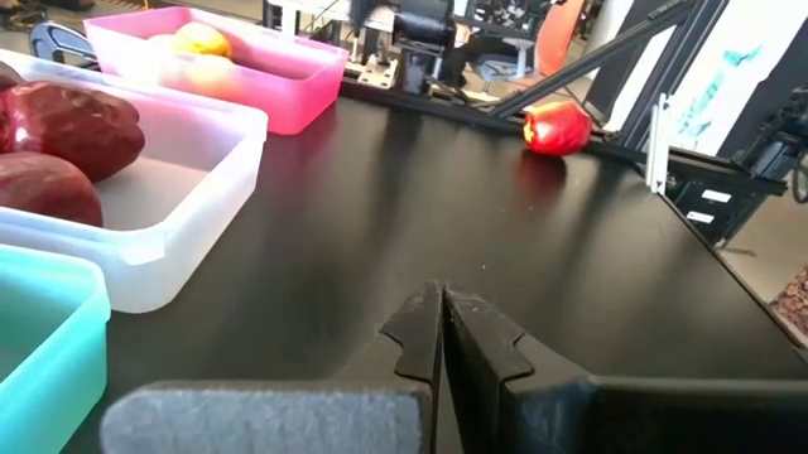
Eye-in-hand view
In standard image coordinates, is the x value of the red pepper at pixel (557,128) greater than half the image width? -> Yes
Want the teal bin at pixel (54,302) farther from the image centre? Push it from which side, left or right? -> Right
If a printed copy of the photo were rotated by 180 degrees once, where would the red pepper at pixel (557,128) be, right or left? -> Left
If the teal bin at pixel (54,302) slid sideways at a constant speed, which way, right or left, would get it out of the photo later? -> Right
